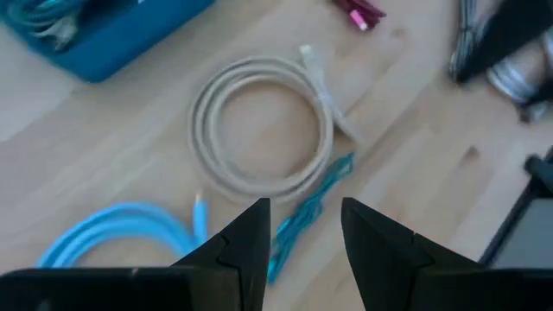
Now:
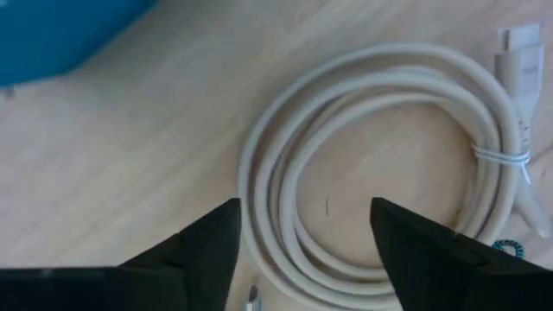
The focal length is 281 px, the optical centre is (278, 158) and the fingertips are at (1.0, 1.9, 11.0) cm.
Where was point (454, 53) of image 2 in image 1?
[280, 57]
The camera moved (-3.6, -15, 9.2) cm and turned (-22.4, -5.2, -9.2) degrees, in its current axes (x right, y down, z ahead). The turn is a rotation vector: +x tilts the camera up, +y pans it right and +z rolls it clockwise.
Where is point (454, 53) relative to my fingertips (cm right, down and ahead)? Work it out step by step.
In image 1: (280, 57)
Lens distortion: small
Corrected for the turn = (280, 57) rotated by (22.4, 5.2, 9.2) degrees = (341, -93)
Shift in y = -93 - 53 = -146 px
Pixels from centre = -93 - 158 = -251 px
Depth = (focal length × move down - pixels from centre × move ahead) / shift = (281 × (-15) - (-251) × 9.2) / (-146) = (-4215 - (-2309.2)) / (-146) = -1905.8 / (-146) = 13.1 cm
Right of the camera = (x - centre x) × depth / focal length = (454 - 278) × 13.1 / 281 = 8.2 cm
Down from the camera = (y - centre y) × depth / focal length = (53 - 158) × 13.1 / 281 = -4.9 cm
Offset = (right, down, depth) - fingertips = (8.2, -4.9, 13.1) - (1.0, 1.9, 11.0) = (7.2, -6.8, 2.1) cm
Would the fingertips close on that exact spot? no
